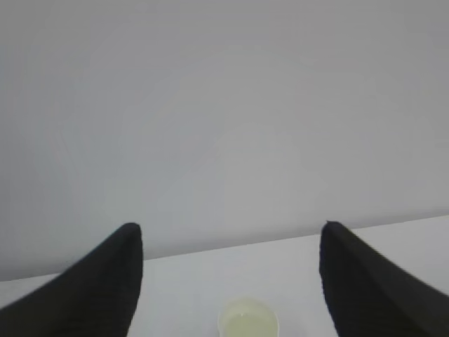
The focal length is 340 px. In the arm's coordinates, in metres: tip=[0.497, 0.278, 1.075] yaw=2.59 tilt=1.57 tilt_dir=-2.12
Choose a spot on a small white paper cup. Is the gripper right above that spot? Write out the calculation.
Small white paper cup: at (247, 324)
Spot straight below the gripper: below the image
Gap right in the image ~ 0.017 m
Gap up in the image ~ 0.196 m
Image right, in the arm's axes = (cos(yaw), sin(yaw)) = (cos(2.59), sin(2.59)) = (-0.852, 0.524)
Image up, in the arm's axes = (-sin(yaw), cos(yaw)) = (-0.524, -0.852)
Move = gap right * image right + gap up * image up = 0.017 * (-0.852, 0.524) + 0.196 * (-0.524, -0.852) = (-0.117, -0.158) m
New position = tip + move = (0.497, 0.278) + (-0.117, -0.158) = (0.380, 0.120) m
Distance to move = sqrt((-0.117)**2 + (-0.158)**2) = 0.197 m
Lined up (within 0.02 m)? 0.197 >= 0.02, so no
